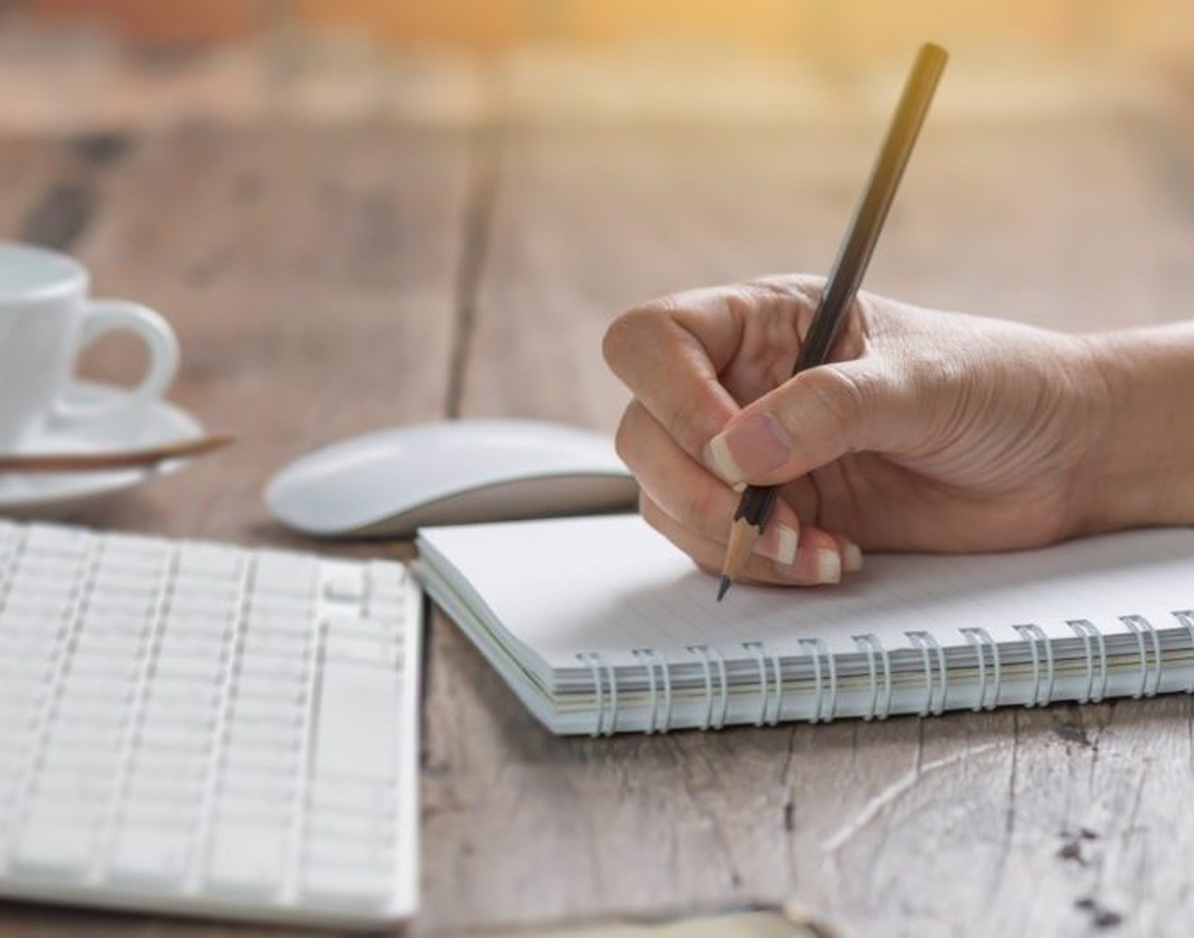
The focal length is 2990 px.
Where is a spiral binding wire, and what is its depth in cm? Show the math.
Location: (942, 671)
Endpoints: (925, 631), (938, 715)
Size in pixels = sqrt((938 - 925)^2 + (715 - 631)^2) = 85 px
True size: about 2.1 cm
Distance from the camera = focal length * true size / size in pixels = 2990 * 2.1 / 85 = 73.9 cm
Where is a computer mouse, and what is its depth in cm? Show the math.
Location: (449, 478)
Endpoints: (265, 492), (620, 464)
Size in pixels = sqrt((620 - 265)^2 + (492 - 464)^2) = 356 px
True size: about 10.5 cm
Distance from the camera = focal length * true size / size in pixels = 2990 * 10.5 / 356 = 88.2 cm
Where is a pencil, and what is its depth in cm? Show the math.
Location: (845, 278)
Endpoints: (717, 596), (937, 48)
Size in pixels = sqrt((937 - 717)^2 + (596 - 48)^2) = 591 px
True size: about 15.8 cm
Distance from the camera = focal length * true size / size in pixels = 2990 * 15.8 / 591 = 79.9 cm
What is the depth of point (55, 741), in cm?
69.0
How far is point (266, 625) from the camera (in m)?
0.769
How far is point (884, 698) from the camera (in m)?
0.749
